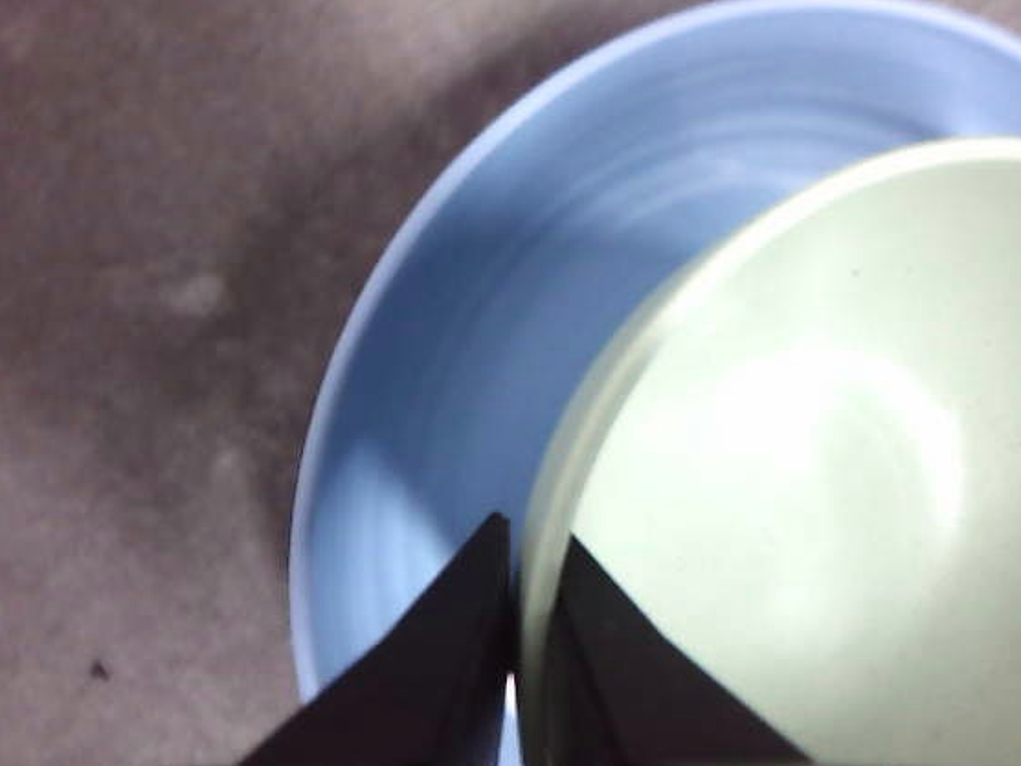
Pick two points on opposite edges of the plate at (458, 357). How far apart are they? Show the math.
True size ≈ 14.7 cm
Opposite edges: (297, 486), (963, 15)
Apparent size = sqrt((963 - 297)^2 + (486 - 15)^2) = 816 px
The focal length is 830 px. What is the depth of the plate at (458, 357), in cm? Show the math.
Depth = focal length * true size / apparent size = 830 * 14.7 / 816 = 15.0 cm
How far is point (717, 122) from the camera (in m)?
0.161
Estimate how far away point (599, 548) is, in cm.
14.0
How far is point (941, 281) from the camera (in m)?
0.145
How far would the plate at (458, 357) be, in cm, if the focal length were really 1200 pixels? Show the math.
Depth = focal length * true size / apparent size = 1200 * 14.7 / 816 = 21.6 cm
